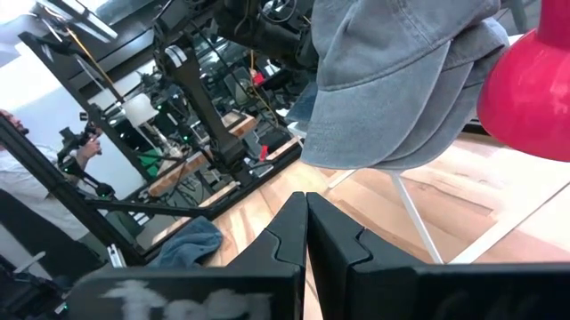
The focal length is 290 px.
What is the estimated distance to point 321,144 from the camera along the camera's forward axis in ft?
0.934

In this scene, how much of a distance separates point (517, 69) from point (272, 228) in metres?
0.237

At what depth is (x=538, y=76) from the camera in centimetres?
19.8

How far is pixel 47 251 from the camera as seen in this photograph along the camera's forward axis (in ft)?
9.438

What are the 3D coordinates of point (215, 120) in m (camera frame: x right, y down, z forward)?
(-0.180, -0.098, 0.721)

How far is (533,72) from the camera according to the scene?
0.656 feet

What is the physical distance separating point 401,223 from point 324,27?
281 millimetres

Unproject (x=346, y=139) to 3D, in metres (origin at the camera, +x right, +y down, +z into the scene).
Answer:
(0.054, -0.019, 0.264)

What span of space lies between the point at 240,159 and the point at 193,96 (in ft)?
0.691

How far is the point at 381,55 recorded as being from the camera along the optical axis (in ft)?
0.819

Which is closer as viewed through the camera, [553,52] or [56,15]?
[553,52]

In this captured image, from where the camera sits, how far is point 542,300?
3.5 cm

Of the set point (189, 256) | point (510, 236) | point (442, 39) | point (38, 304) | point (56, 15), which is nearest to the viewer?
point (442, 39)

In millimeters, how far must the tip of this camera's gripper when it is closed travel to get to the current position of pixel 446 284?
76

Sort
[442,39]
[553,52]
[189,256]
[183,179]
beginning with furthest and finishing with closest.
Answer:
[183,179], [189,256], [442,39], [553,52]

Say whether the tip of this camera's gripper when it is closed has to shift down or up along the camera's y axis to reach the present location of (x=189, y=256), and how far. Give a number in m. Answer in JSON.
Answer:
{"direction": "down", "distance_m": 0.183}

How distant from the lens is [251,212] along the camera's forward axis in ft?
2.316

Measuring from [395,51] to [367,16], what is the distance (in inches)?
1.53

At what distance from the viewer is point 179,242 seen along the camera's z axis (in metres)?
0.649

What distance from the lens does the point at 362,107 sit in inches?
10.16

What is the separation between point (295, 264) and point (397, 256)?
0.073ft

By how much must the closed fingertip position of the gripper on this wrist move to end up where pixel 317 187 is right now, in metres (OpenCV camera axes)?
(0.055, 0.041, 0.522)

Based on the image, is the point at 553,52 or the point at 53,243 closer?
the point at 553,52

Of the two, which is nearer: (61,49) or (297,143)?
(297,143)

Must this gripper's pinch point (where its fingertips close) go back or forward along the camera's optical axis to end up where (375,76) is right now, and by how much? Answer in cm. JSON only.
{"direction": "forward", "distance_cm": 14.4}

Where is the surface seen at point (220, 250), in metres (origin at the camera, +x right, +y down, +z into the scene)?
(-0.147, 0.199, 0.634)

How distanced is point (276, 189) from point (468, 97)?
535mm
